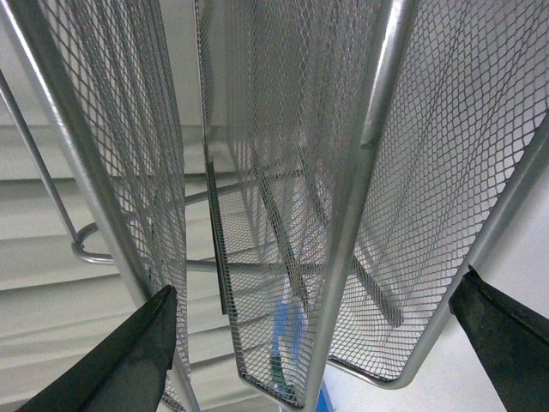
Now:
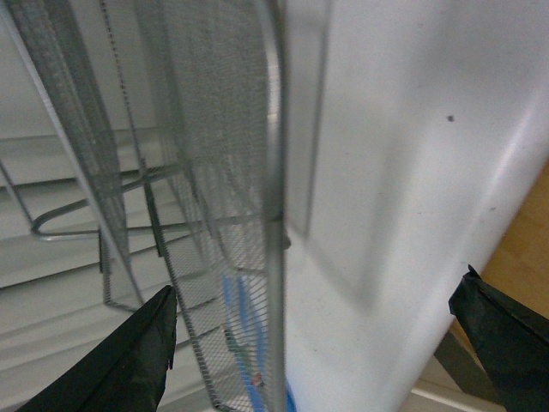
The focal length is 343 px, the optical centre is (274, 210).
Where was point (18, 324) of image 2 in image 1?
[59, 322]
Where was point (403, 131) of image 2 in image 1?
out of view
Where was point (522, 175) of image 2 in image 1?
out of view
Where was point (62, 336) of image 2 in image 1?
[102, 337]
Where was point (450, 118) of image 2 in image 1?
out of view
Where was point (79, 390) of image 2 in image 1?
on the gripper
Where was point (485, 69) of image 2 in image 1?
out of view
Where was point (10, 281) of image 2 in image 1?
[54, 280]
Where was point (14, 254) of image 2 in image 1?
[59, 253]
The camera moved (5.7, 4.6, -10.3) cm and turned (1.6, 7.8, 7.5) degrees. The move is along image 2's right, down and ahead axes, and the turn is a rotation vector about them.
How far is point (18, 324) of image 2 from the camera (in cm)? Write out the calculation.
Same point in image 1: (59, 322)
Lens distortion: small
Without the rotation = (59, 322) rotated by (-1.6, -7.8, -7.5) degrees = (4, 378)
Shift in y = 378 - 324 = 54 px
Pixels from centre = 378 - 210 = 168 px
Depth = (focal length × move down - pixels from centre × move ahead) / shift = (343 × 4.6 - 168 × (-10.3)) / 54 = (1577.8 - (-1730.4)) / 54 = 3308.2 / 54 = 61.3 cm
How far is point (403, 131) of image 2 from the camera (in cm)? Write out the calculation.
Same point in image 1: out of view, so can't triangulate
Depth ≈ 18.3 cm
